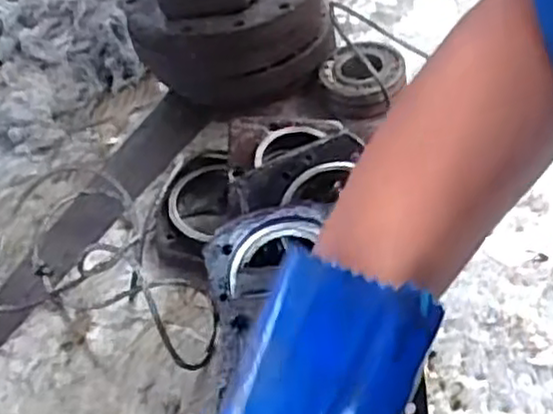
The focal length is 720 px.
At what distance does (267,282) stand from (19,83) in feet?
1.889

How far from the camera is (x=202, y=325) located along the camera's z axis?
75.5cm

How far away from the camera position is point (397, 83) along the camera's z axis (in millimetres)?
925

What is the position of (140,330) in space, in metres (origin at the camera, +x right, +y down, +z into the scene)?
(-0.135, 0.124, 0.758)

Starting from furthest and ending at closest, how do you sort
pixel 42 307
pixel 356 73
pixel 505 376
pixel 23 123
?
pixel 23 123, pixel 356 73, pixel 42 307, pixel 505 376

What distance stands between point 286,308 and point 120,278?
54.7cm

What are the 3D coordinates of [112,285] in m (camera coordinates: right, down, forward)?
(-0.171, 0.082, 0.792)

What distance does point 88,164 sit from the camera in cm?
100.7

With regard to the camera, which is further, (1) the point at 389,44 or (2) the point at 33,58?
(2) the point at 33,58

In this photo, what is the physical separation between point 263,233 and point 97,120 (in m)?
0.469

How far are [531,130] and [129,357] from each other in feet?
1.673

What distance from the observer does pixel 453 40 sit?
35.3cm

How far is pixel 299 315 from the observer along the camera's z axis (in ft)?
0.906

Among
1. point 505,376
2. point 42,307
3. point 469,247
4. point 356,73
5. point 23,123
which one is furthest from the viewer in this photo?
point 23,123

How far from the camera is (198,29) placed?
33.07 inches

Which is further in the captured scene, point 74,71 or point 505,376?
point 74,71

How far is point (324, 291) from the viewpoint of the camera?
278mm

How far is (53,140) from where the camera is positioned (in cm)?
103.3

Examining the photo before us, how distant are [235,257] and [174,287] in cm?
10.0

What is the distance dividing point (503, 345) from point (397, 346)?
44.7 cm

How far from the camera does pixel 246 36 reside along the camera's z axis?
84.0cm

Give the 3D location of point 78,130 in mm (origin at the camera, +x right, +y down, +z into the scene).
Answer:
(-276, -109, 1052)

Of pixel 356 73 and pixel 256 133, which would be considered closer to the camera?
pixel 256 133
